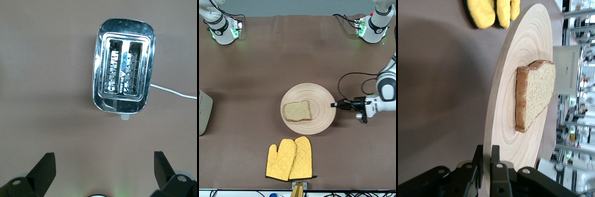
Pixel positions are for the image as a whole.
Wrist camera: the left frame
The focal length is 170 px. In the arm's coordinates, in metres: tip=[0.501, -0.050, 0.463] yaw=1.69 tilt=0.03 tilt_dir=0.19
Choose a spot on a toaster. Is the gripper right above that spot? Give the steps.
Toaster: pixel (123, 78)
Going straight down, the gripper lands at: (110, 101)
Gap right in the image ≈ 0.036 m
Gap up in the image ≈ 0.059 m
Image right, in the arm's axes = (cos(yaw), sin(yaw)) = (cos(1.69), sin(1.69)) = (-0.119, 0.993)
Image up, in the arm's axes = (-sin(yaw), cos(yaw)) = (-0.993, -0.119)
Move = gap right × image right + gap up × image up = 0.036 × (-0.119, 0.993) + 0.059 × (-0.993, -0.119) = (-0.063, 0.029) m
Target = tip + move = (0.501, -0.050) + (-0.063, 0.029) = (0.438, -0.021) m
Distance to move = √((-0.063)² + 0.029²) = 0.069 m
Lined up (within 0.02 m)? 0.069 ≥ 0.02, so no
